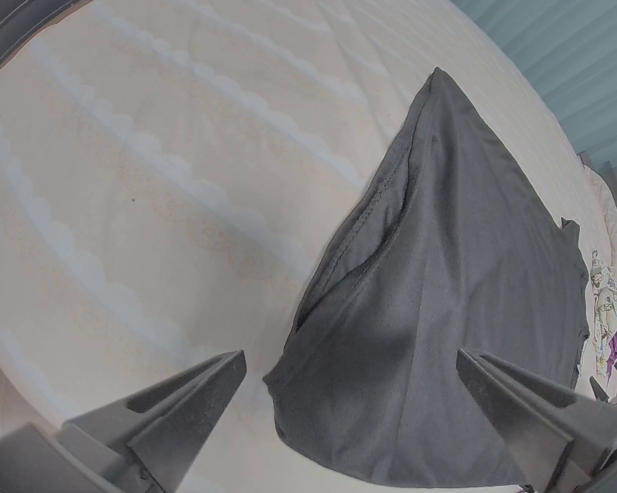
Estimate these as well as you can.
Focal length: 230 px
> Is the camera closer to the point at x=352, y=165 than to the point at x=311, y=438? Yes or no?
no
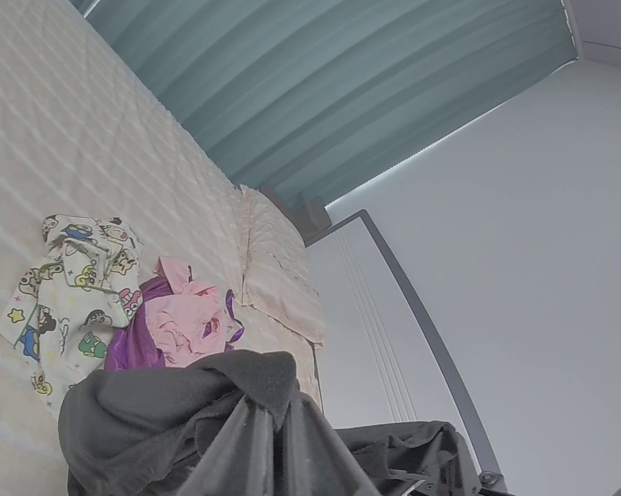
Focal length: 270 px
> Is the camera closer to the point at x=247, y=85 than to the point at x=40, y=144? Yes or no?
no
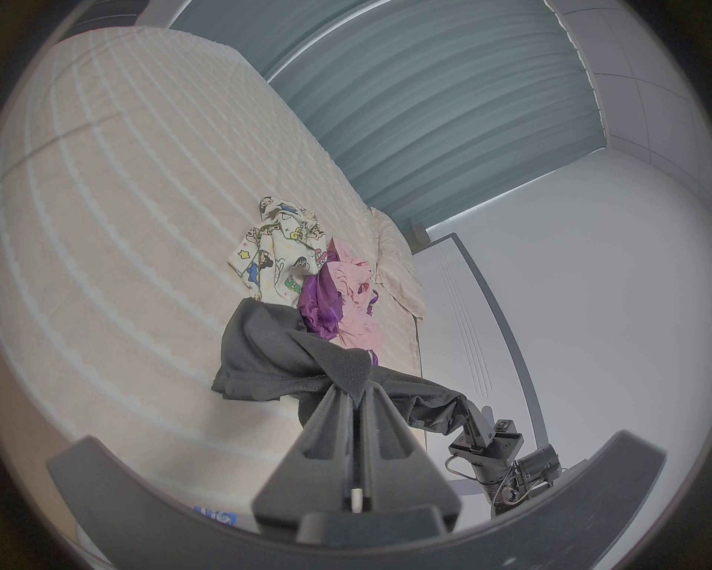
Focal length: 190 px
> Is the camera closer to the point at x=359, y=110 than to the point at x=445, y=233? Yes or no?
yes
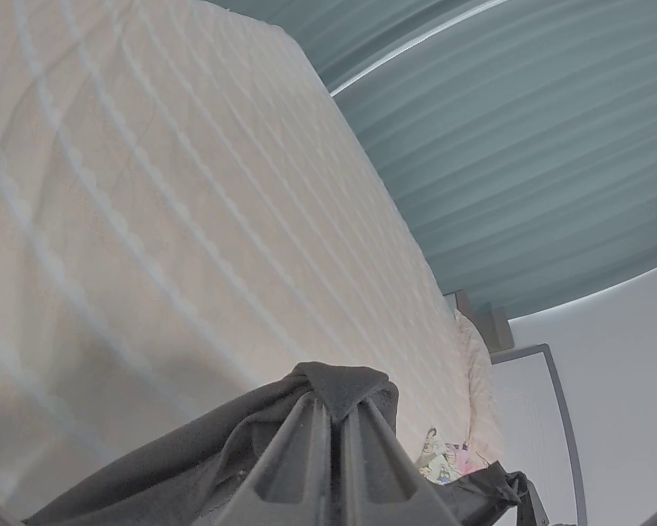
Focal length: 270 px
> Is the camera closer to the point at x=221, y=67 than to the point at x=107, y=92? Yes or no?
no
